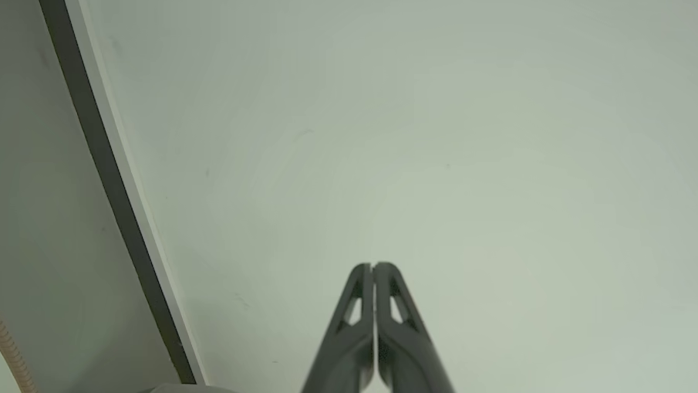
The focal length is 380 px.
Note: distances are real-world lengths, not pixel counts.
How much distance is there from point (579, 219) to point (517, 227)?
4.44 inches

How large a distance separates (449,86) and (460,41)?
0.207 ft

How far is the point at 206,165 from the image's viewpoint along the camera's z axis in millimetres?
681

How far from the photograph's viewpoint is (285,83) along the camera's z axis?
61.3 cm

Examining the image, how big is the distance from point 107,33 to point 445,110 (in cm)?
52.8

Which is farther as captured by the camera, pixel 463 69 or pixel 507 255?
pixel 507 255

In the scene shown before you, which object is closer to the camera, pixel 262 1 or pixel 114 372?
pixel 262 1

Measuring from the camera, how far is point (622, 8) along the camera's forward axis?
536 mm

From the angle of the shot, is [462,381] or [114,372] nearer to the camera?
[114,372]

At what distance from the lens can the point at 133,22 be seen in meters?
0.593

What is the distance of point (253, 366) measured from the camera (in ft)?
2.946

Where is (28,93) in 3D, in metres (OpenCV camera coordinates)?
(-0.464, -0.150, 0.567)

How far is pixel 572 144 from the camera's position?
2.036 ft

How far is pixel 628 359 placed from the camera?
2.648 feet

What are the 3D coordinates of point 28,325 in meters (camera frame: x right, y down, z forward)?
(-0.476, 0.190, 0.540)

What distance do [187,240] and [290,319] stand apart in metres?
0.275

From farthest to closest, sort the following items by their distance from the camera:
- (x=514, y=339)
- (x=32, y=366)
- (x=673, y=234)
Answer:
(x=514, y=339) > (x=673, y=234) > (x=32, y=366)

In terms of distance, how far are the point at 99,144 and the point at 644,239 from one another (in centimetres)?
101.4

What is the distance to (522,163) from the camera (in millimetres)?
640

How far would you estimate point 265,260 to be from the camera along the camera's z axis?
0.759 metres

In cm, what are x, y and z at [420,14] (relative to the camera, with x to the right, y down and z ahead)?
(10.3, -25.7, 56.1)

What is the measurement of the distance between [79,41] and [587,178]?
2.774 ft

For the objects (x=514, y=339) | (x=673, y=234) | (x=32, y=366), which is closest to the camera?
(x=32, y=366)
